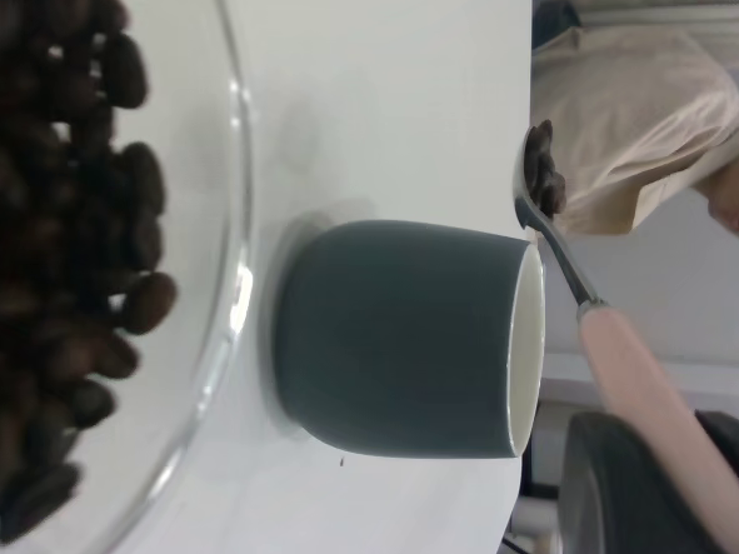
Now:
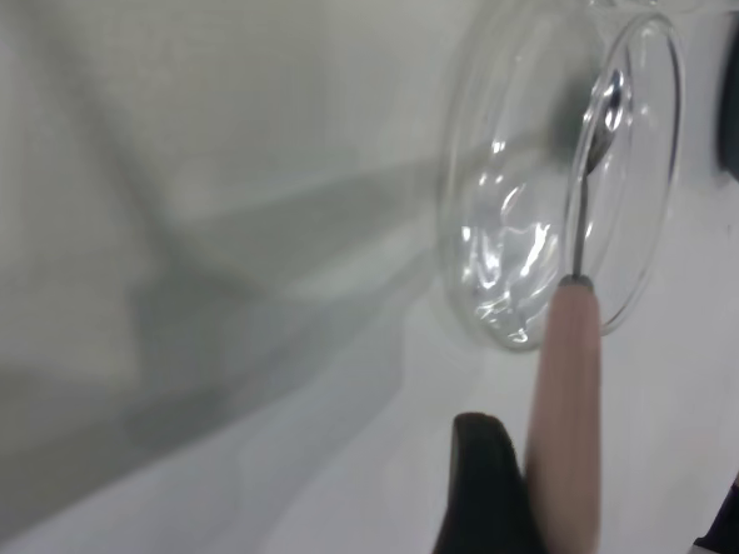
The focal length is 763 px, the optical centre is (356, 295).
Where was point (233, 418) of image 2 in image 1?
out of view
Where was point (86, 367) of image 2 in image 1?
out of view
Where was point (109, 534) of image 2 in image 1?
out of view
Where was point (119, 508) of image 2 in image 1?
out of view
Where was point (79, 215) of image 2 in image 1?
out of view
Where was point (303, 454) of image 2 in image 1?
out of view
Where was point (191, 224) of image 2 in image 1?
out of view
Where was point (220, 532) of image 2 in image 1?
out of view
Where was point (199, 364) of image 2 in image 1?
out of view
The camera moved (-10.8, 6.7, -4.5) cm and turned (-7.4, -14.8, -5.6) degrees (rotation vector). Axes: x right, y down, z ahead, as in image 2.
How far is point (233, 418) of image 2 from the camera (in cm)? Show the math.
Same point in image 1: out of view, so can't triangulate
Depth by eye: about 13.4 cm
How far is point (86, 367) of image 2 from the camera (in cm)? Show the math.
Same point in image 1: out of view, so can't triangulate
Depth by eye: about 10.7 cm
